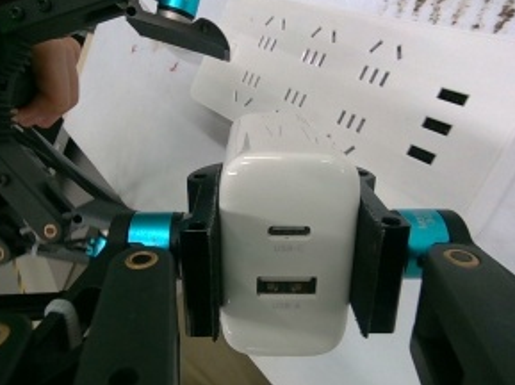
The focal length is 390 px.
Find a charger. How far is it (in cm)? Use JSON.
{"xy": [287, 245], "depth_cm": 8.6}
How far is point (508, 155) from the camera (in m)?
0.154
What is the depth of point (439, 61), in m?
0.174
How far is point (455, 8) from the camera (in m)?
0.202
